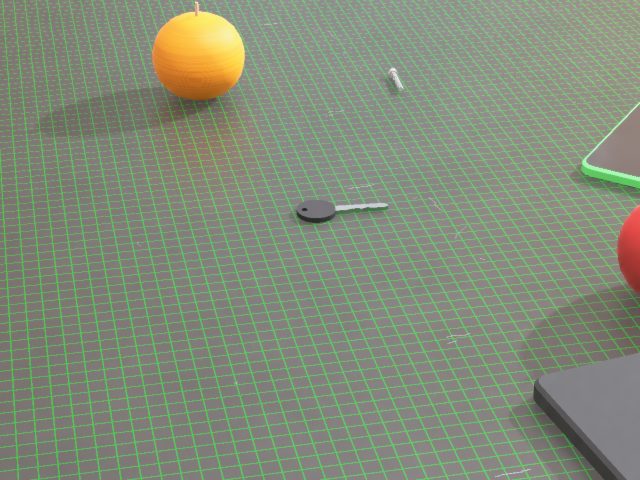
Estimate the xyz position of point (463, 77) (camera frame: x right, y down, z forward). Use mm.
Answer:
(109, -123, 1091)

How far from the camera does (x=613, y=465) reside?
2.174 ft

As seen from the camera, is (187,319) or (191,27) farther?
(191,27)

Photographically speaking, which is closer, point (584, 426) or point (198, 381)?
point (584, 426)

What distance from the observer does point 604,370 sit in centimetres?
73.0

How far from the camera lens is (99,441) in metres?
0.696

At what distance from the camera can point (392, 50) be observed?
3.732 feet

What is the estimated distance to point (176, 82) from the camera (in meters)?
1.023

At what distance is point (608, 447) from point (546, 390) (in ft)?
0.168

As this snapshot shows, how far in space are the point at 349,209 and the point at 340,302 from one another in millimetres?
106

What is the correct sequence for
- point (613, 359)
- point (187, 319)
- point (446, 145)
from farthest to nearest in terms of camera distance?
1. point (446, 145)
2. point (187, 319)
3. point (613, 359)

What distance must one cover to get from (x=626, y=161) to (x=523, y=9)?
0.309 meters

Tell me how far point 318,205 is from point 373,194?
0.042 metres

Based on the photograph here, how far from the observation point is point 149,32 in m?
1.169

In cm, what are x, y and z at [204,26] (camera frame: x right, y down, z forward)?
(-8.2, -15.1, 101.8)

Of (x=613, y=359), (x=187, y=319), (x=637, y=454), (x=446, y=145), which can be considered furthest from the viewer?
(x=446, y=145)

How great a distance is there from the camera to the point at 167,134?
3.280 feet

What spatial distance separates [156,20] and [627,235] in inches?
21.08

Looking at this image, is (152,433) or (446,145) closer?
(152,433)

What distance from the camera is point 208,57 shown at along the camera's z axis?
1.013 metres

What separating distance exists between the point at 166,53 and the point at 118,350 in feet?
1.039

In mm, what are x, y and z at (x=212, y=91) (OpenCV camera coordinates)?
(-77, -106, 1029)

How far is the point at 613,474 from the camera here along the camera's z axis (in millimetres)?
660
